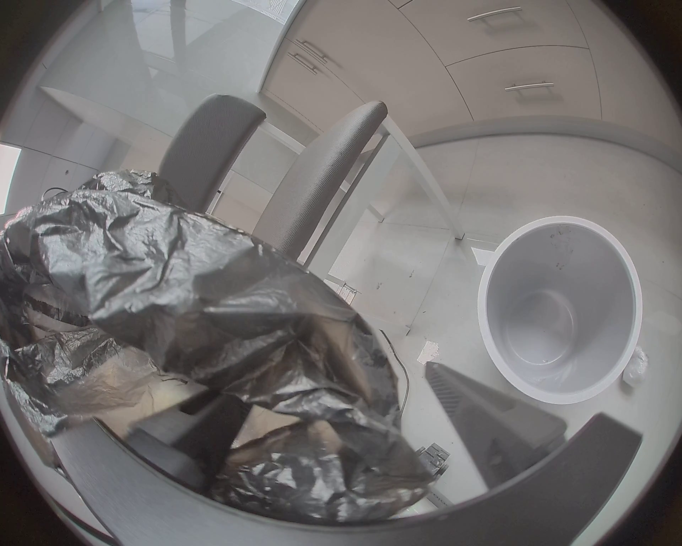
The surface at (487, 365) vs the surface at (337, 143), which is nearer the lens? The surface at (337, 143).
The surface at (498, 296) to the surface at (366, 196), how far? Approximately 10.8 inches.
Which is more close to camera, the surface at (285, 192) or the surface at (374, 179)? The surface at (374, 179).
The surface at (391, 145) — depth? Approximately 11.0 inches.
Distance of the surface at (366, 196) from the lens? Approximately 11.5 inches.
Does the surface at (498, 296) sit beyond the 7.3 inches mark from the camera? Answer yes or no. Yes.
How far do you reckon the surface at (337, 143) is from the surface at (285, 192)? Approximately 6.4 inches.
What's the distance between the surface at (374, 179) and the surface at (487, 365)? Approximately 18.4 inches.
